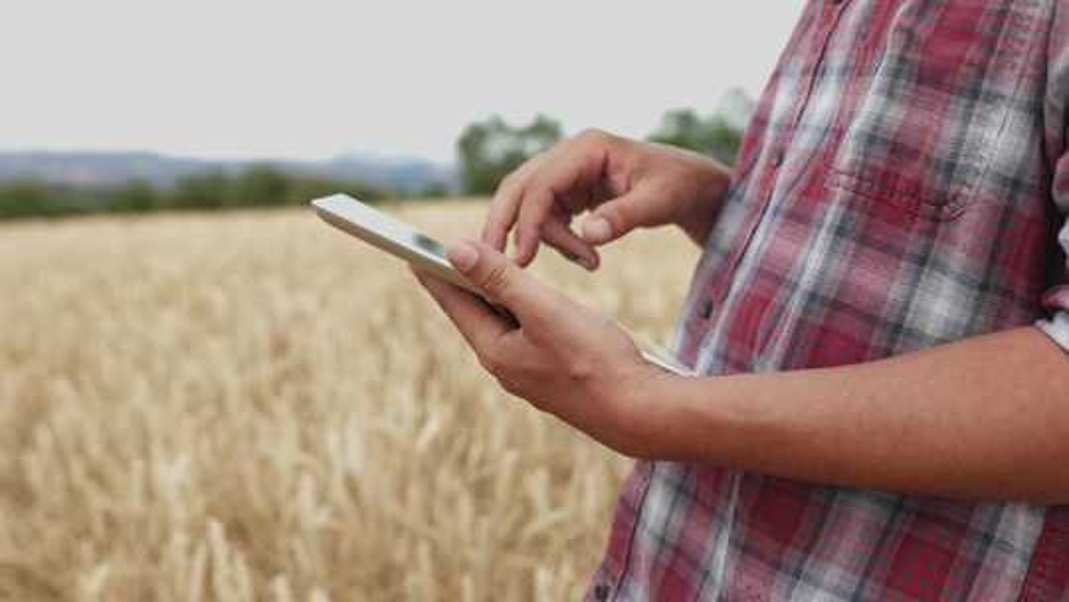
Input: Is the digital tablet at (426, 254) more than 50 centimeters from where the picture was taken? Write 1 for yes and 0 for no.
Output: 1
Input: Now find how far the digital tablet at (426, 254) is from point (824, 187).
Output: 22.9 centimeters
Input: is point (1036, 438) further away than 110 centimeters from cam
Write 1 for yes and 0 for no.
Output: 0
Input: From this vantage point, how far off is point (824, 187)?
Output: 88.0 centimeters
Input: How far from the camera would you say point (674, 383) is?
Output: 81.3 centimeters
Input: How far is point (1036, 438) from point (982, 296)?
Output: 10.6 centimeters
